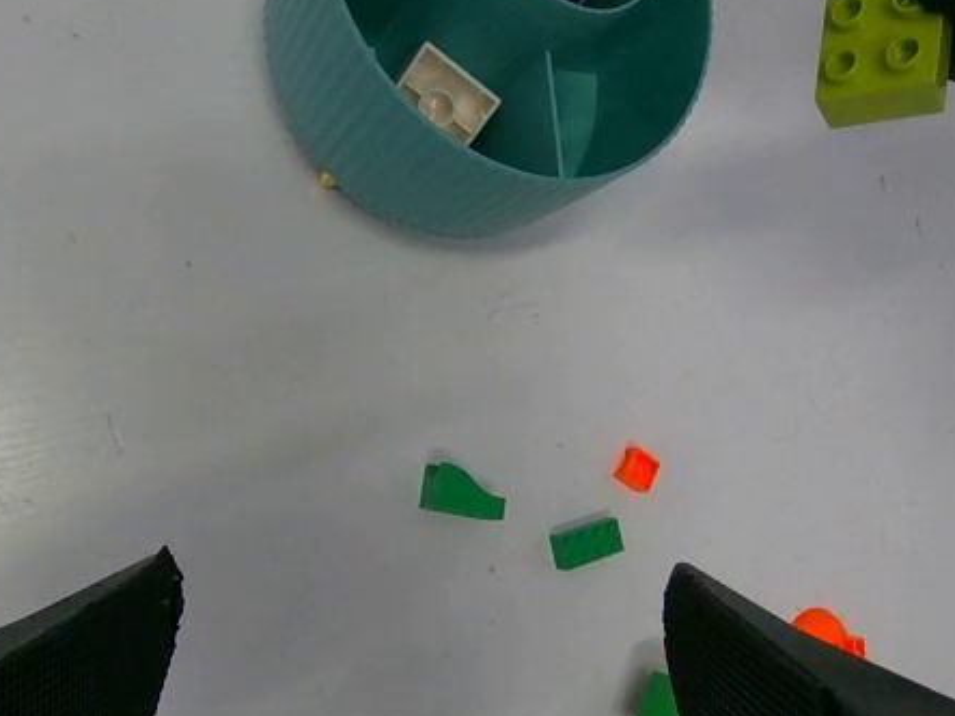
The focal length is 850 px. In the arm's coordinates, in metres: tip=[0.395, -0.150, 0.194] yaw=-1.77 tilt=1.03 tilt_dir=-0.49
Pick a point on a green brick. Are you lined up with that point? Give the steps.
Green brick: pixel (887, 48)
Spot straight below the gripper: (227, 556)
Error right in the picture ≈ 0.145 m
Error up in the picture ≈ 0.145 m
Picture right, in the arm's axes = (cos(yaw), sin(yaw)) = (cos(-1.77), sin(-1.77)) = (-0.198, -0.980)
Picture up, in the arm's axes = (-sin(yaw), cos(yaw)) = (0.980, -0.198)
Move = error right × picture right + error up × picture up = 0.145 × (-0.198, -0.980) + 0.145 × (0.980, -0.198) = (0.113, -0.171) m
Goal = tip + move = (0.395, -0.150) + (0.113, -0.171) = (0.508, -0.321) m
Length of the move = √(0.113² + (-0.171)²) = 0.205 m
Lined up (within 0.02 m)? 0.205 ≥ 0.02, so no
